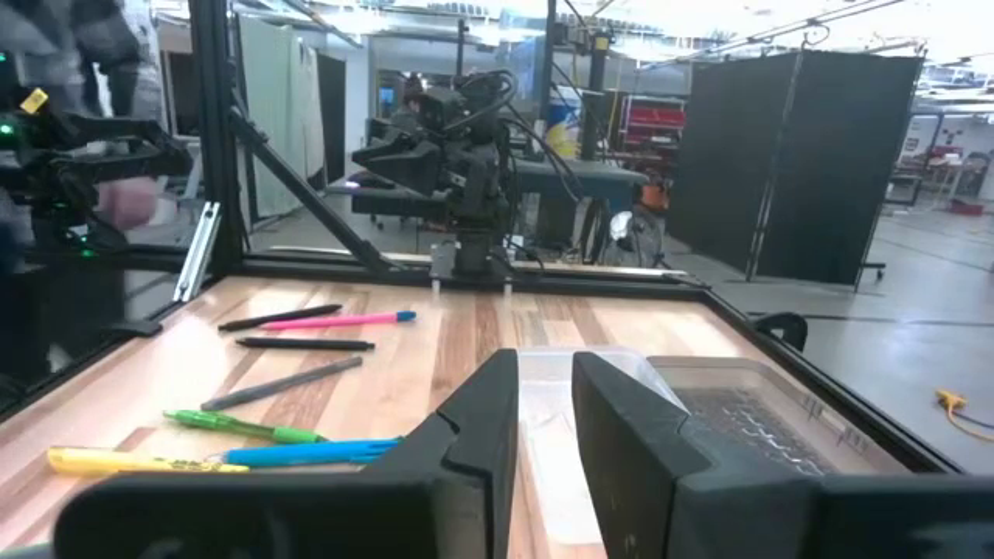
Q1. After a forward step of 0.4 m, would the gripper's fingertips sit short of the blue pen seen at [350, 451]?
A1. no

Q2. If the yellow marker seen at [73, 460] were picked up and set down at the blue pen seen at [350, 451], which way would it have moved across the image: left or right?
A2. right

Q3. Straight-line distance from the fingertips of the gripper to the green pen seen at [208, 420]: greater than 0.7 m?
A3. no

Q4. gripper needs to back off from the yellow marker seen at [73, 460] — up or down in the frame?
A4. up

